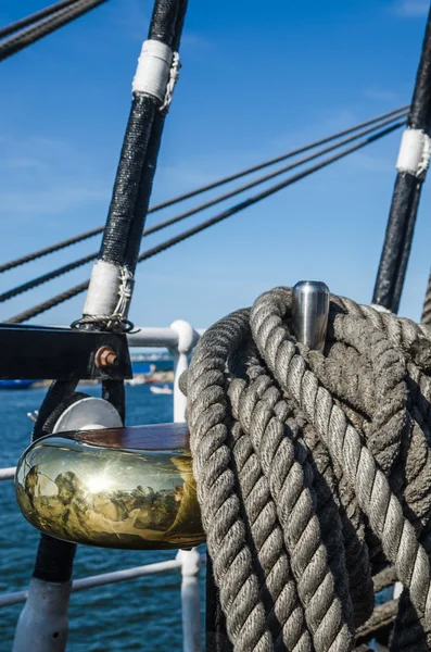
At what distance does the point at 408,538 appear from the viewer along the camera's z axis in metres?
0.93

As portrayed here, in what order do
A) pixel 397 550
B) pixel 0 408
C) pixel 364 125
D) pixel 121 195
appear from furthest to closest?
pixel 0 408
pixel 364 125
pixel 121 195
pixel 397 550

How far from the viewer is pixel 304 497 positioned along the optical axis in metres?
0.90

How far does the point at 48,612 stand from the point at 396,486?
1.25m

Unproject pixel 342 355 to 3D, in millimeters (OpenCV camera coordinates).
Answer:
(197, 46, 1137)

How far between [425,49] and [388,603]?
2441 mm

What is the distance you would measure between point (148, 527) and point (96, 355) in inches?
42.0

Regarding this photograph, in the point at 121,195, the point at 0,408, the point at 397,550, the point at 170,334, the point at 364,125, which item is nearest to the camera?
the point at 397,550

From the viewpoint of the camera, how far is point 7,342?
1.79m

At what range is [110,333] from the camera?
6.65ft

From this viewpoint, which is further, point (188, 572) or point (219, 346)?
point (188, 572)

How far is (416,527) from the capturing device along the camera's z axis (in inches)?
39.8

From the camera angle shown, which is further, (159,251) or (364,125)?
(364,125)

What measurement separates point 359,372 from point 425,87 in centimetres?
248

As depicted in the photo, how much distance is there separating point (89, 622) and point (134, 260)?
6183 mm

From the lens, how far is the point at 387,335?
1179 mm

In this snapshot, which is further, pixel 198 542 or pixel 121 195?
pixel 121 195

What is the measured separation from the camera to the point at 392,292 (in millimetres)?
3316

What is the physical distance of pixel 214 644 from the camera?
1.08 metres

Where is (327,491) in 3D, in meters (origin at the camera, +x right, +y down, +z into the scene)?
(0.15, 0.22, 0.97)

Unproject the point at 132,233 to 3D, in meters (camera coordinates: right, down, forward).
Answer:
(-0.24, -0.26, 2.10)

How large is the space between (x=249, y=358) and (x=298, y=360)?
101mm

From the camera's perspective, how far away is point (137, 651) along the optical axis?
670 cm
